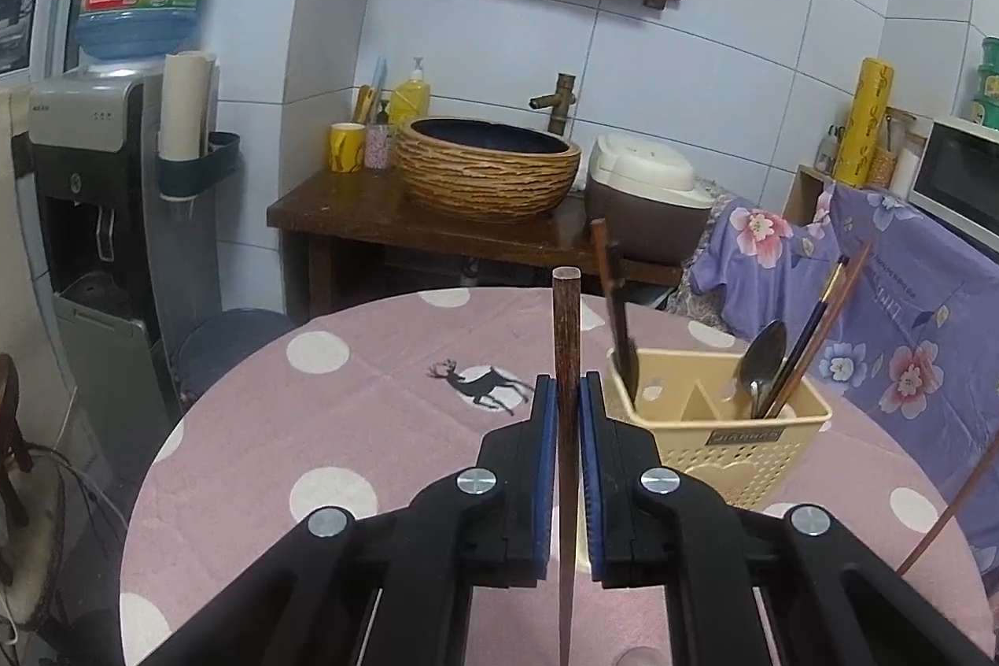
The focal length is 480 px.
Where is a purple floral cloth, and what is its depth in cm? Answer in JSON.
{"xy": [922, 335], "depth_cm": 74.8}
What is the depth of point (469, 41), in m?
1.099
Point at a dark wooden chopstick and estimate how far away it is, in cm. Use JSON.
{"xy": [565, 320], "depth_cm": 11.0}
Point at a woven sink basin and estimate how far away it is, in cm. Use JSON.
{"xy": [489, 170], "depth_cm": 81.0}
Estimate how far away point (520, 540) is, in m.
0.064
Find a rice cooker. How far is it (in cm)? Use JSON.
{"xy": [646, 194], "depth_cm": 79.4}
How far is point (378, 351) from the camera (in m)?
0.476
